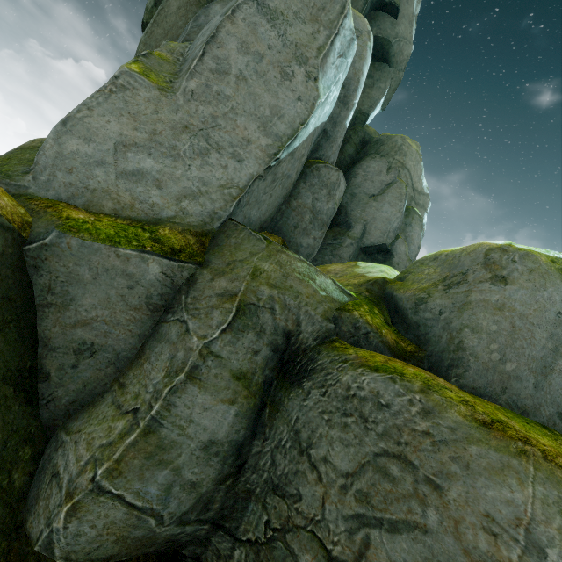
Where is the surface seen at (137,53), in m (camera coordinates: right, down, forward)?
(-4.63, -7.34, 9.05)

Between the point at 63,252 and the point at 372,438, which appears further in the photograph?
the point at 63,252

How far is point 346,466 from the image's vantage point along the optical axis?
11.2ft

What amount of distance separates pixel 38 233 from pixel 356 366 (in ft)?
15.7

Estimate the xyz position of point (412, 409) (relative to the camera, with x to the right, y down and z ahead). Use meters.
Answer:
(1.51, 1.48, 3.24)

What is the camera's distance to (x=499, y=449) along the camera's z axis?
2717 millimetres

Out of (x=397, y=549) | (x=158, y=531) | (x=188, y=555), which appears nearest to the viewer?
(x=397, y=549)

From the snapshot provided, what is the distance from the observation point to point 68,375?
12.9ft

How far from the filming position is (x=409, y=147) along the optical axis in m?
11.7

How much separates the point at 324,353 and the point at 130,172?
15.7 feet

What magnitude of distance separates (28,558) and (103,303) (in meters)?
3.09

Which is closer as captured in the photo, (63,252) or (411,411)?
(411,411)

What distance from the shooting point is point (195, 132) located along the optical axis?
574 cm

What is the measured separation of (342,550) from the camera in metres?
3.11

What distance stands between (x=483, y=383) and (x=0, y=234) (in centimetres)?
661

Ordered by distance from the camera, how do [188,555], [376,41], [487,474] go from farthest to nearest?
[376,41] > [188,555] > [487,474]

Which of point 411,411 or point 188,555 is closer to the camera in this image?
point 411,411

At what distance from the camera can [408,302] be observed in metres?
5.02

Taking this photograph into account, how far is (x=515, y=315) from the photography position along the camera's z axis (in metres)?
4.02

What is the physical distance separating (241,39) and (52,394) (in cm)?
736

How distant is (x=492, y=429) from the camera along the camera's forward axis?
2.88 meters

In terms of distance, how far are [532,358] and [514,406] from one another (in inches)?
28.2

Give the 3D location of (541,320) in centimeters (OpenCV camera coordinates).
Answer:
(373, 56, 403)
